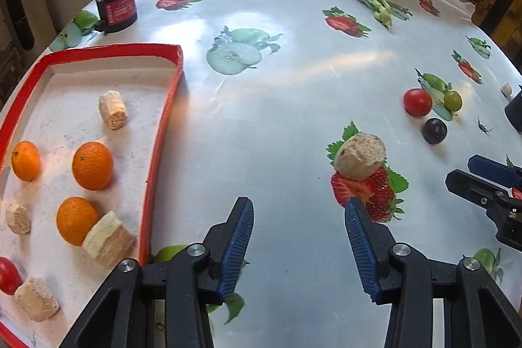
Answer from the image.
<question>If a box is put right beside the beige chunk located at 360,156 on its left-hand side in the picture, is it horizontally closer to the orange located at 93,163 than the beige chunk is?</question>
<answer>yes</answer>
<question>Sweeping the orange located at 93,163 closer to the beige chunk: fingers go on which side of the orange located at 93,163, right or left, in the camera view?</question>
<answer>left</answer>
